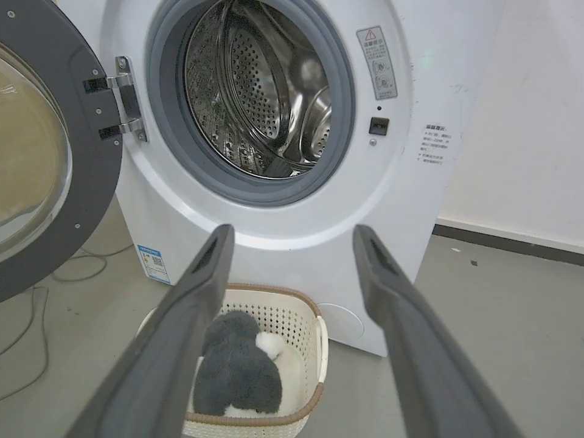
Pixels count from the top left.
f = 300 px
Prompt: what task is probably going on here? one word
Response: Laundry

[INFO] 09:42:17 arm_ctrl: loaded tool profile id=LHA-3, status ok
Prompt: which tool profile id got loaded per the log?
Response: LHA-3

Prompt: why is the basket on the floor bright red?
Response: It isn't red, the basket is cream or off-white with a brownish rim.

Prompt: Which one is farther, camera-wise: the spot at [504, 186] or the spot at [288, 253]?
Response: The spot at [504, 186].

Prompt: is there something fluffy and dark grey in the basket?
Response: Yes, a fluffy dark grey item is in the basket.

